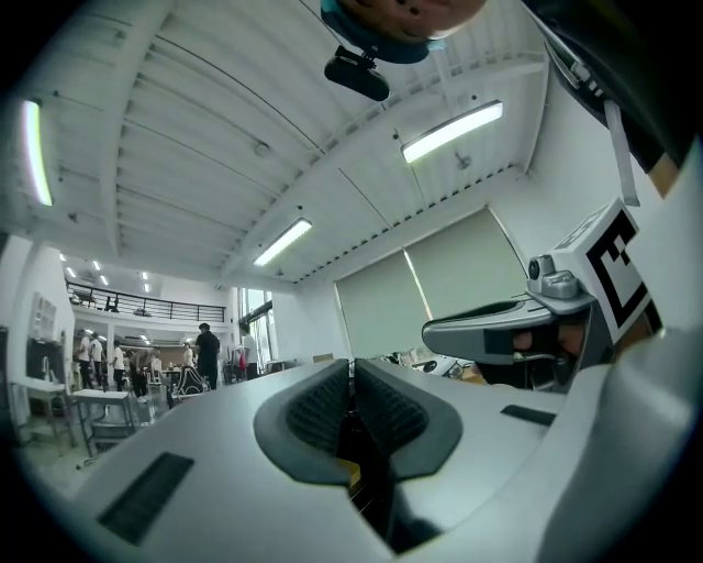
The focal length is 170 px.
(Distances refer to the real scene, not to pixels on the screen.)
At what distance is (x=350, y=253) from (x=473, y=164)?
10.623 feet

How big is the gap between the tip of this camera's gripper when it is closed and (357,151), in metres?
2.175

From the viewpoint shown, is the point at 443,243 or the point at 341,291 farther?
the point at 341,291

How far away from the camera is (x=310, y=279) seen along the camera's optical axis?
477.7cm

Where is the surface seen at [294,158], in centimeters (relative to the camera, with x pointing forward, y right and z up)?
(168.1, -67.4, 145.3)

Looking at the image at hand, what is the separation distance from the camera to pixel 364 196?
256.8 cm

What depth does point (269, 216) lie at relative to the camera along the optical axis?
2.233 metres

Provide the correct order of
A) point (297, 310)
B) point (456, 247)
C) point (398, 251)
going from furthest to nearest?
point (297, 310)
point (398, 251)
point (456, 247)

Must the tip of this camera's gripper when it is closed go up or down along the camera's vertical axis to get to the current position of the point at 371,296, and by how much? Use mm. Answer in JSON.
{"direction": "down", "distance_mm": 339}

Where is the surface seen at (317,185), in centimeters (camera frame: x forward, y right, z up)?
(215.1, -46.9, 134.3)

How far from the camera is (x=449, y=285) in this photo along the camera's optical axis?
3014 mm

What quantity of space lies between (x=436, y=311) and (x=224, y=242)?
14.059 feet

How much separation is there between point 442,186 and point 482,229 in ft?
3.829

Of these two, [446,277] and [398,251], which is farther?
[398,251]

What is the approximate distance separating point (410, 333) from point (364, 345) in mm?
1134

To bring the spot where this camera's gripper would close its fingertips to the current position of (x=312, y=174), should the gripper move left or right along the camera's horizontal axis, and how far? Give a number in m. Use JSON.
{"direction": "left", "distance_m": 0.481}

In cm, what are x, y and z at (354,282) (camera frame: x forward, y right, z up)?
(406.6, 8.0, -6.2)

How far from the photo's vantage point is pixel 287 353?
5017 millimetres

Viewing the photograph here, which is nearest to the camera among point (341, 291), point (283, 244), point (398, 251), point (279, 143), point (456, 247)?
point (279, 143)

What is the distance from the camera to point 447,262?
3.049 m

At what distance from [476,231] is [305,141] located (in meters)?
3.294

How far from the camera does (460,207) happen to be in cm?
283.9

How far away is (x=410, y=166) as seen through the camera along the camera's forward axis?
2.167 m

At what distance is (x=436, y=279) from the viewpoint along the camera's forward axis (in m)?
3.150

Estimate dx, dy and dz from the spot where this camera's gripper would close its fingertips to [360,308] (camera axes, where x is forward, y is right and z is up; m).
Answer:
(3.809, 0.227, -0.640)

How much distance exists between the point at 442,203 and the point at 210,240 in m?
4.505

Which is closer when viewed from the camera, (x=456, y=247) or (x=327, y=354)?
(x=456, y=247)
